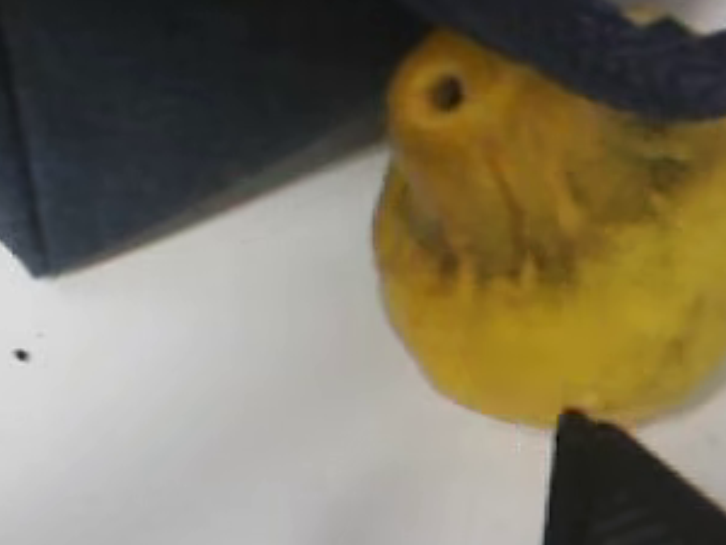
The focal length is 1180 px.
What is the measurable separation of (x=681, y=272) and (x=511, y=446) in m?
0.06

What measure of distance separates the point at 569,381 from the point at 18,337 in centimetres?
12.4

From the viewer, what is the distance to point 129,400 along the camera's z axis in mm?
242

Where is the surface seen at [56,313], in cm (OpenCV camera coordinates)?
(-6.6, 0.9, 25.3)

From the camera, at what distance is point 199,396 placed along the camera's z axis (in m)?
0.24

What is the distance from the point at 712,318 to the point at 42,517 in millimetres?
133

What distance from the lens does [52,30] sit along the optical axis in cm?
20.0

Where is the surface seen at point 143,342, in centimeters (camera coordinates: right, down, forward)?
(-4.6, 1.5, 24.6)

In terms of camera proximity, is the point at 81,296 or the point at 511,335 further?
the point at 81,296

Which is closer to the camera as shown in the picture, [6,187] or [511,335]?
[511,335]

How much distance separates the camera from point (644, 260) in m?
0.18

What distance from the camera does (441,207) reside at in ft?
0.56

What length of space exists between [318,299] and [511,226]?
0.08 meters

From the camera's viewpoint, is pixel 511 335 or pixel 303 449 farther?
pixel 303 449

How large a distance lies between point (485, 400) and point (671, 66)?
0.251 feet

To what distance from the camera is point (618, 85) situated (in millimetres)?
137

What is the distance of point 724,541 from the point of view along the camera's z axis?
0.10 metres

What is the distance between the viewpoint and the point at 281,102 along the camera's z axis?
0.22 metres

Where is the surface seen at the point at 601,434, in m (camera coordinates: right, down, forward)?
(0.022, 0.015, 0.115)

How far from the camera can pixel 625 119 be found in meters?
0.17
